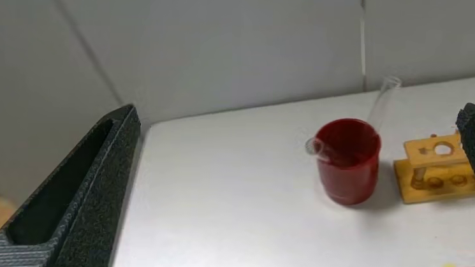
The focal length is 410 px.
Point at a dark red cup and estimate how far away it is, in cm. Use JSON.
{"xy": [350, 144], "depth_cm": 55.3}
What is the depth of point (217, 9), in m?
0.576
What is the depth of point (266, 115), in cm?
68.7
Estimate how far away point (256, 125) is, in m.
0.676
